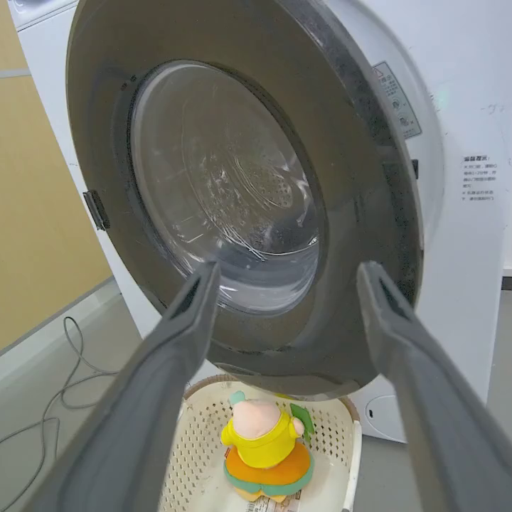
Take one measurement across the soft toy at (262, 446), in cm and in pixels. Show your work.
Real size ≈ 14.0 cm
Edge pixels: (225, 445), (306, 449)
Apparent size = sqrt((306 - 225)^2 + (449 - 445)^2) = 81 px
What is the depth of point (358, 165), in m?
0.236
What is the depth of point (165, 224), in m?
0.528
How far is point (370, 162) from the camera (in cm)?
22.7
